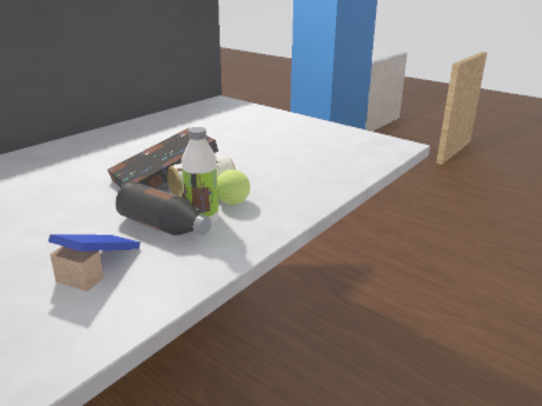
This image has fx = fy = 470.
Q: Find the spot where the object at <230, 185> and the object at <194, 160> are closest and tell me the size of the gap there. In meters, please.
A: 0.013
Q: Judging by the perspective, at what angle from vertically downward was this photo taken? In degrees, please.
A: 62
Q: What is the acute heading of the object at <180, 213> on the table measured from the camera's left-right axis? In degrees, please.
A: 32
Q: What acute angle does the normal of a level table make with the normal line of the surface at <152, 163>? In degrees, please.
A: 14
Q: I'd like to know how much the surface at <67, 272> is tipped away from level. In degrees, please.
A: 90
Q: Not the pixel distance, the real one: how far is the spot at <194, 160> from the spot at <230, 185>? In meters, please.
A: 0.103
